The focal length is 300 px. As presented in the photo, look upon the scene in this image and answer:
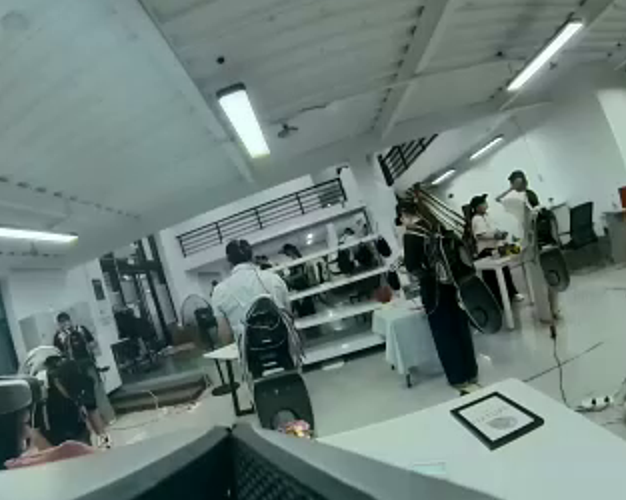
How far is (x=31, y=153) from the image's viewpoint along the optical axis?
177.7cm

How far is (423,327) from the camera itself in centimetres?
263.9

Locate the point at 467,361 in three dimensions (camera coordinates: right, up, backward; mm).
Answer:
(1310, -882, -2383)

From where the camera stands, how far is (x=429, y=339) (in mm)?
2632

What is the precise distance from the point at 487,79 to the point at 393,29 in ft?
7.181

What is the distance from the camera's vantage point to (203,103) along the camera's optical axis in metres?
2.131

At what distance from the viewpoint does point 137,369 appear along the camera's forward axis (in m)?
4.288

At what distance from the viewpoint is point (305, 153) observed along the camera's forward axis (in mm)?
4446

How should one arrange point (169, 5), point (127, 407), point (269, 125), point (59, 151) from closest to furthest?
point (169, 5)
point (59, 151)
point (269, 125)
point (127, 407)

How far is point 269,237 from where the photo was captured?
13.250ft

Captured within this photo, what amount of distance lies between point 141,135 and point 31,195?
1.377m

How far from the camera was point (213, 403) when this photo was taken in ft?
11.154

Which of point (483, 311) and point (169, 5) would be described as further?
point (483, 311)

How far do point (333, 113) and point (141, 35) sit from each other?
8.517 feet

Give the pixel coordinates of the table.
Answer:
(577, 477)

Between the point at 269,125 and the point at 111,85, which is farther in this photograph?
the point at 269,125

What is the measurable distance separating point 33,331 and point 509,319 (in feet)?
20.036

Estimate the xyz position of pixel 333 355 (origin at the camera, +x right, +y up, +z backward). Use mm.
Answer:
(294, -1365, -3861)
